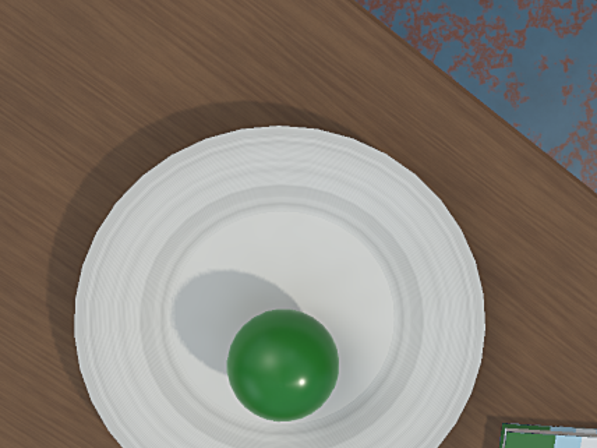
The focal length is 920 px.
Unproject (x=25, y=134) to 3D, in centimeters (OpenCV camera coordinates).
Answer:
(-11.3, -3.7, 39.1)

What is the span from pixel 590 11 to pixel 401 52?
0.86 metres

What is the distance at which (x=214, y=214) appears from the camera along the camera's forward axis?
0.39m

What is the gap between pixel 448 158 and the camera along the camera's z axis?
392 mm

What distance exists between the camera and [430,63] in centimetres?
38.5

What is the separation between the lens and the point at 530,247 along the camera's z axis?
399 mm

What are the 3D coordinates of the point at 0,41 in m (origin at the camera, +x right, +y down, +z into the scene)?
(-0.120, -0.074, 0.384)

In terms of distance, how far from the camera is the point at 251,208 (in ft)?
1.28

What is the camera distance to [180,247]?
393mm

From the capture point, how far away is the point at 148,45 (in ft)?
1.26

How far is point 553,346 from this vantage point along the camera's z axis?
40.8 centimetres
